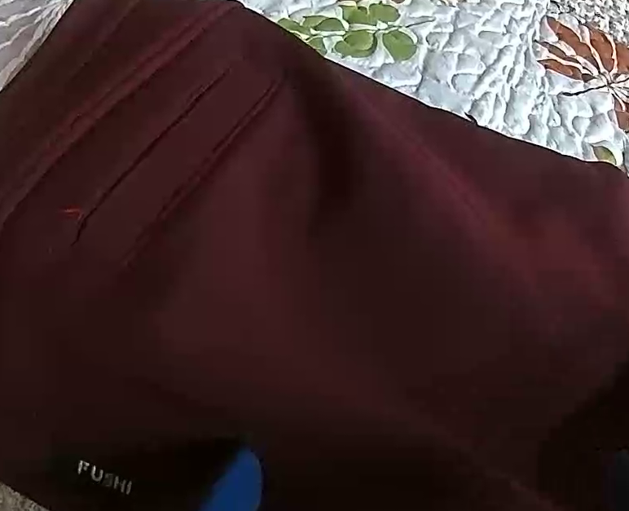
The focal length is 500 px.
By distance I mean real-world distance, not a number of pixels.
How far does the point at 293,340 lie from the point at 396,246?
0.049 meters

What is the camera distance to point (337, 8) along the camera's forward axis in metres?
0.294

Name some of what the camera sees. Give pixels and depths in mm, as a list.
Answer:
- dark red pants (286, 277): 157 mm
- little black tag (104, 466): 122 mm

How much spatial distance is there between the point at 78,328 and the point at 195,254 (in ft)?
0.139

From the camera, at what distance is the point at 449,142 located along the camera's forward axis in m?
0.210

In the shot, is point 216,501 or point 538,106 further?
point 538,106

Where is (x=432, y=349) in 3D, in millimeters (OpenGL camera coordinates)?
(37, -30, -154)

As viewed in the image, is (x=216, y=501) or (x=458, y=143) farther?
(x=458, y=143)

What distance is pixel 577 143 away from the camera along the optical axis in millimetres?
266

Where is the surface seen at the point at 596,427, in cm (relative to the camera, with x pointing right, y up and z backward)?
(9.8, -6.0, -14.8)

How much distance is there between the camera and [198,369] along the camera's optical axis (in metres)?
0.137

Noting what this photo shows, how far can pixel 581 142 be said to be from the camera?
268 millimetres

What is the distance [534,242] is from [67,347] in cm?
17.2

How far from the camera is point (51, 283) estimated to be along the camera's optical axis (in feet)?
0.456

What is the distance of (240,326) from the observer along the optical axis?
0.475 ft

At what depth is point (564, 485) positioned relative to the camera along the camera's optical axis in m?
0.136

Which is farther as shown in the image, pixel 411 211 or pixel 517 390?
pixel 411 211

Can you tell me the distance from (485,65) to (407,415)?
0.772 ft
